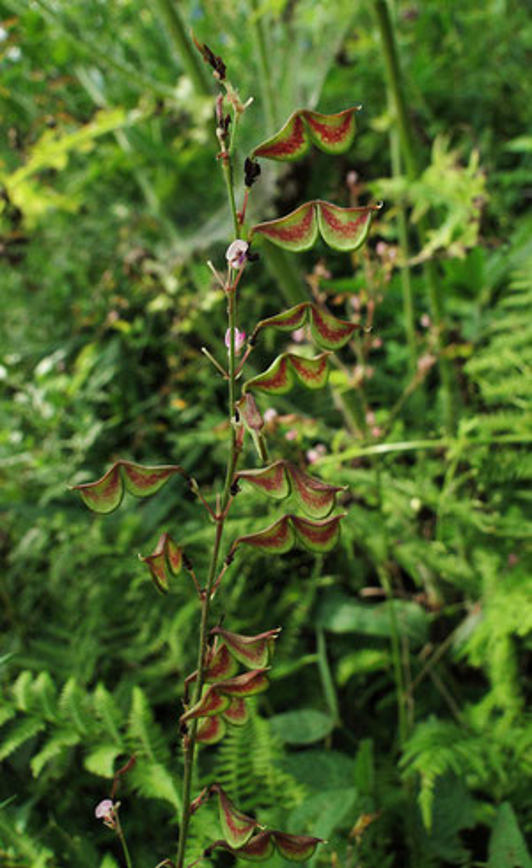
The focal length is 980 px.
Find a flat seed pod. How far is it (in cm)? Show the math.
Location: (316, 224)
Opposite edges: (250, 233), (369, 222)
Span in pixels = √((369 - 250)² + (233 - 222)²) = 120 px
True span ≈ 1.5 cm
Distance from the camera = focal length × true span / span in pixels = 980 × 1.5 / 120 = 12.2 cm
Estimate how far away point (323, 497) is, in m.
0.12
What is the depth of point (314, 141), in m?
0.12
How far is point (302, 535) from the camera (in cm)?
12.6
